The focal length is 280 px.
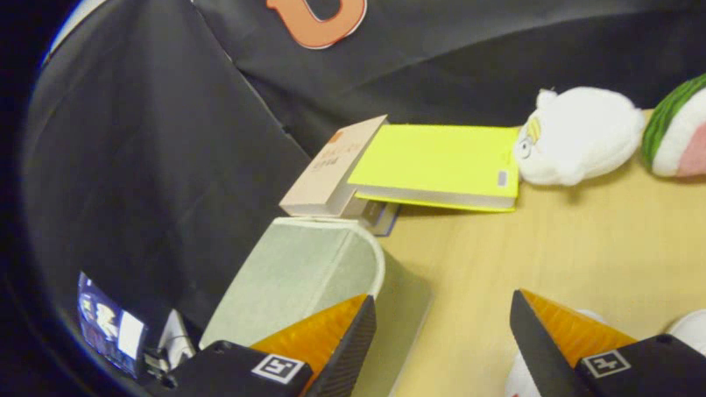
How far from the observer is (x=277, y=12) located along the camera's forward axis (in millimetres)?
604

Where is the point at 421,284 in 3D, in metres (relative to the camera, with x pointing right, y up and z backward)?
(0.075, -0.117, -0.313)

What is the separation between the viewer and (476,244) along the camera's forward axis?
0.34 metres

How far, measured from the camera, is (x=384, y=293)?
0.26 metres

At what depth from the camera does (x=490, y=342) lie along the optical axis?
23.3cm

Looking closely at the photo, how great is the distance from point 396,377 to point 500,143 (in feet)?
1.36

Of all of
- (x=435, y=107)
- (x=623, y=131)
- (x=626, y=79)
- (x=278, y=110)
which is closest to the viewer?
(x=623, y=131)

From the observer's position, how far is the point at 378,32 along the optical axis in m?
0.51

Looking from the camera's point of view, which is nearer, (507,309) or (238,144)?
(507,309)

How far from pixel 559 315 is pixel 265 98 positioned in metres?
0.97

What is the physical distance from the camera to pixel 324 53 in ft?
2.08

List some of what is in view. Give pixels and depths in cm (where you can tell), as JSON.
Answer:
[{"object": "bright yellow book", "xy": [443, 166], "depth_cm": 40.0}, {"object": "wooden table", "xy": [626, 253], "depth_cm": 18.9}, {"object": "white plush toy", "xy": [578, 135], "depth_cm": 23.8}, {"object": "tan book", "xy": [332, 166], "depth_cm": 51.8}, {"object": "storage box", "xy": [294, 276]}]

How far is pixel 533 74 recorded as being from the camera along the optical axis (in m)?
0.38

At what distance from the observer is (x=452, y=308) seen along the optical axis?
296 mm

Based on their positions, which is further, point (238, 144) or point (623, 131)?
point (238, 144)

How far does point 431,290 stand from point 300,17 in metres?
0.75

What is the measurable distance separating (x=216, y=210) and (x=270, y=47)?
2.065 feet

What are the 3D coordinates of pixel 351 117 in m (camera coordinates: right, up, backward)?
(-0.012, 0.250, -0.752)
